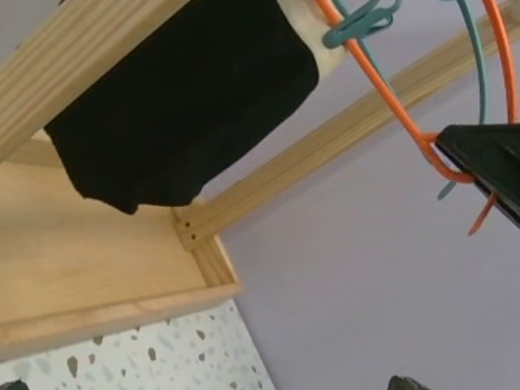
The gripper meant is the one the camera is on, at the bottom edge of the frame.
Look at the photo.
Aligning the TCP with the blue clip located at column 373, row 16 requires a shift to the right.
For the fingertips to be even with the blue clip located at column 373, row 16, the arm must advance 331 millimetres.
